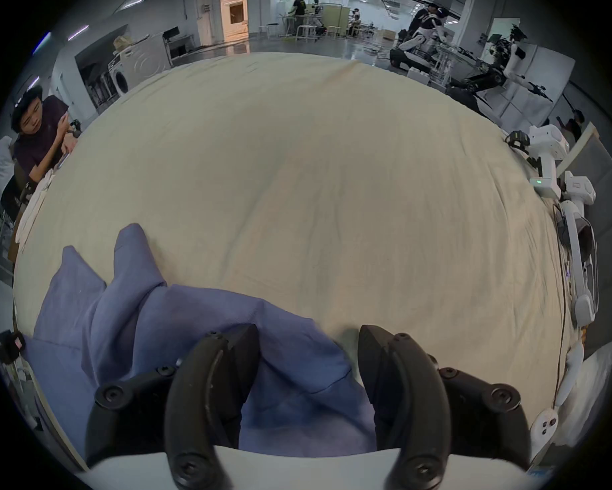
Query: Looking at this photo, what's the depth of the surface at x=363, y=118?
Result: Approximately 7.5 inches.
Query: Looking at this photo, what's the depth of the surface at x=267, y=334?
Result: Approximately 4.1 inches.
Query: Looking at this photo, what's the depth of the surface at x=311, y=198?
Result: Approximately 5.3 inches.
Query: Looking at this photo, what's the depth of the surface at x=250, y=294?
Result: Approximately 4.2 inches.
Query: Looking at this photo, what's the depth of the surface at x=369, y=116?
Result: Approximately 7.6 inches.
Query: Looking at this photo, what's the depth of the surface at x=179, y=217?
Result: Approximately 4.9 inches.
Query: What's the range from the camera to the surface at x=158, y=234?
Result: Its depth is about 4.7 inches.
Query: dist the surface at x=369, y=116 to the surface at x=311, y=198?
Result: Estimated: 6.3 inches.
